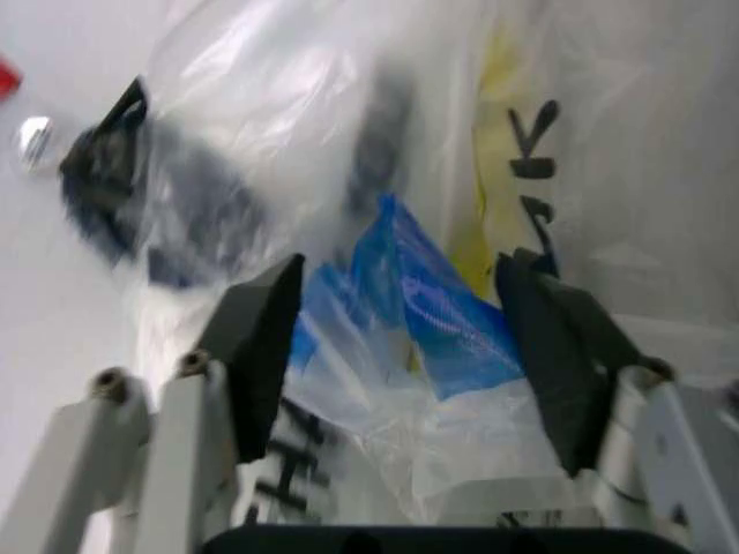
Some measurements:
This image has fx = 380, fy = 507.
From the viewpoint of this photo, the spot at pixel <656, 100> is 272 millimeters away.
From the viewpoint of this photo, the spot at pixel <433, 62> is 252 millimeters away.
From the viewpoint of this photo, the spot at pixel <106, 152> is 218 millimeters away.
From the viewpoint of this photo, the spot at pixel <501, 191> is 253 millimeters away.
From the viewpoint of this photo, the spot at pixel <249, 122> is 236 millimeters away.
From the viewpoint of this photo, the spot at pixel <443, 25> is 259 millimeters away.
